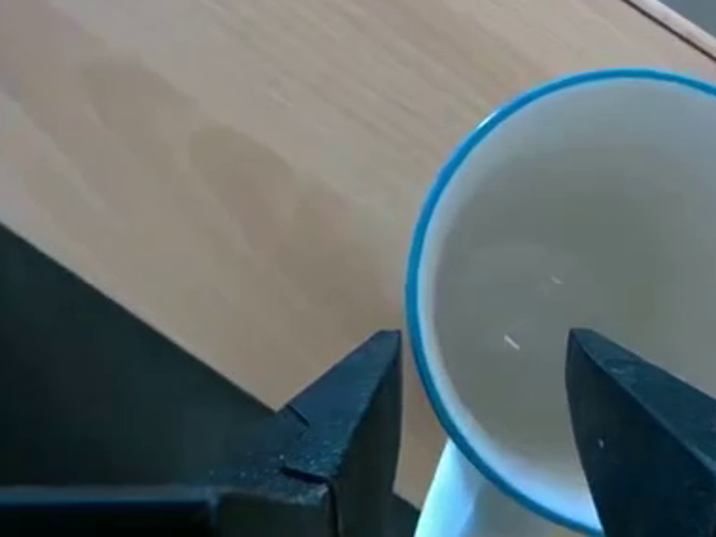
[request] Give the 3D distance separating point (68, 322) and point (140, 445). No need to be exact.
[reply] About 5 cm.
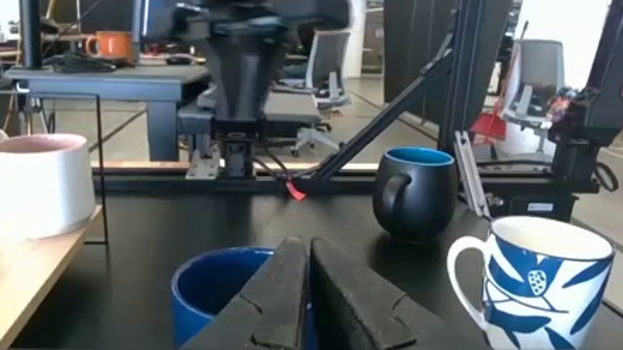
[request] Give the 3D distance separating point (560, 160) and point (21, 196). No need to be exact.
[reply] About 74 cm.
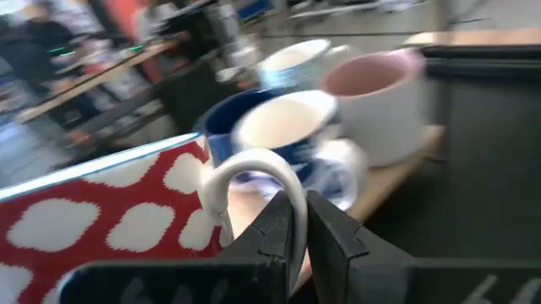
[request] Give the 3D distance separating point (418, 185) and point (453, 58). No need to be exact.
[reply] About 30 cm.
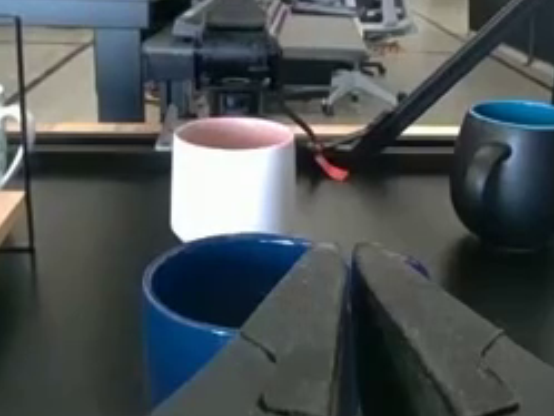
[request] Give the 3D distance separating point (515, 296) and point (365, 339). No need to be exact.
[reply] About 46 cm.
